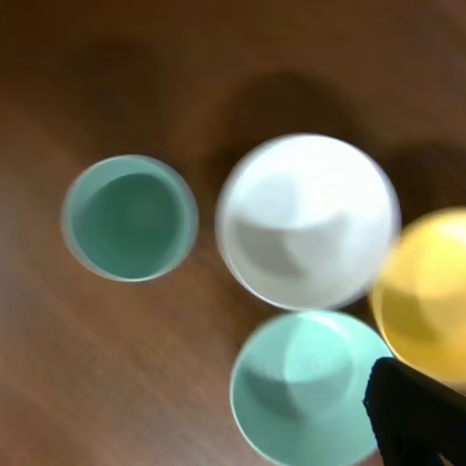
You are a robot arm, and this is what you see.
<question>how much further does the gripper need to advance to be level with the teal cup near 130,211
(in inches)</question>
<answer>9.4 inches</answer>
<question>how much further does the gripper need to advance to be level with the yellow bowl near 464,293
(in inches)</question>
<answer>8.0 inches</answer>
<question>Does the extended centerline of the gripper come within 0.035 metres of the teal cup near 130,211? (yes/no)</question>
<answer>No</answer>
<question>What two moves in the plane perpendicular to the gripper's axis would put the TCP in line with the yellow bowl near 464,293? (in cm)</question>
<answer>Right: 22.9 centimetres; down: 11.3 centimetres</answer>
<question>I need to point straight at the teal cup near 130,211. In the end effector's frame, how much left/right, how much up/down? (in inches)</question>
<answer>Left: 1.4 inches; down: 2.3 inches</answer>
